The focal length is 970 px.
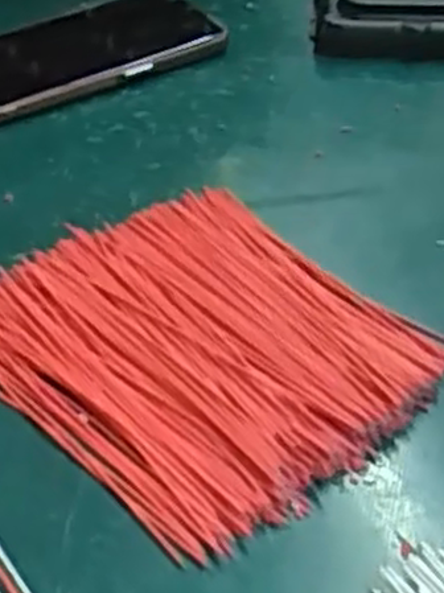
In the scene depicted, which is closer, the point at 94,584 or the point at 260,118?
the point at 94,584

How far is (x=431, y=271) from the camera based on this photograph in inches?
16.51

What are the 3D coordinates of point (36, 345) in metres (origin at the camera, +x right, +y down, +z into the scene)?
(-0.071, 0.019, 0.370)

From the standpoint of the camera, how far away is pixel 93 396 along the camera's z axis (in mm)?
354

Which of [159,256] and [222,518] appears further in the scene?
[159,256]

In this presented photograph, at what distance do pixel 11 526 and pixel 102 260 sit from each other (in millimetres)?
123

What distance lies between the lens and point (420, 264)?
42.4cm

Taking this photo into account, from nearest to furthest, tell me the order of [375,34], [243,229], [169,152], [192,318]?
1. [192,318]
2. [243,229]
3. [169,152]
4. [375,34]

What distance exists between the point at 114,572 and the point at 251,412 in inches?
2.80

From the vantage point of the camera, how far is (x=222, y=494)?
1.063 feet

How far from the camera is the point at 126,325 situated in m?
0.369

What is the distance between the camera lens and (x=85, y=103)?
0.508 meters

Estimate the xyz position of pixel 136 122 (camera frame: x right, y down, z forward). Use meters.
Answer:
(-0.045, -0.092, 0.504)

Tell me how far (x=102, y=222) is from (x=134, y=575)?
167 mm

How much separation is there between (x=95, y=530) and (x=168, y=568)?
0.093ft

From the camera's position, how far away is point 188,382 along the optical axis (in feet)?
1.142

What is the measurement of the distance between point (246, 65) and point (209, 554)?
0.311 meters

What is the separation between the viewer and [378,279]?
16.52 inches

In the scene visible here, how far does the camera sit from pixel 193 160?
473mm

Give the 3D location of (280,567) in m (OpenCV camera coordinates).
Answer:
(0.018, 0.086, 0.313)

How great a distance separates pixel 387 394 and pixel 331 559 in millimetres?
64

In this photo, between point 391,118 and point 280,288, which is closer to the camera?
point 280,288

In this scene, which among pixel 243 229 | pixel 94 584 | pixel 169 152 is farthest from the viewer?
pixel 169 152
